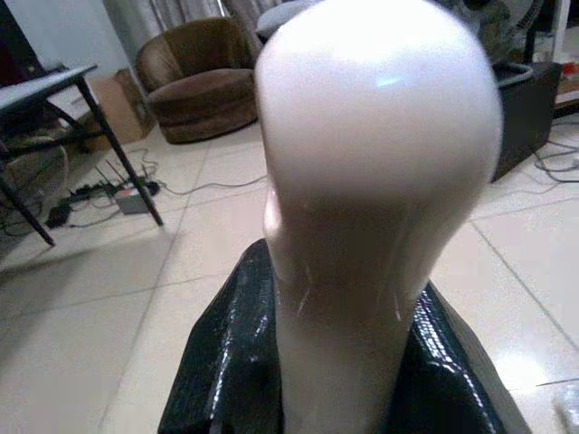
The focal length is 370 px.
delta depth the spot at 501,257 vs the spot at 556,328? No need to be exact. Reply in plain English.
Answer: 16 cm.
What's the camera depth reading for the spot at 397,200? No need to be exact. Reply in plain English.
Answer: Depth: 5 cm.
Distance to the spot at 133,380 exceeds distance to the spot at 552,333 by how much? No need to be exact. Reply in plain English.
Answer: Around 14 cm deeper.
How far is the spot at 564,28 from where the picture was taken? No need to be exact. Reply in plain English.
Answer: The camera is 113 cm from the spot at 564,28.
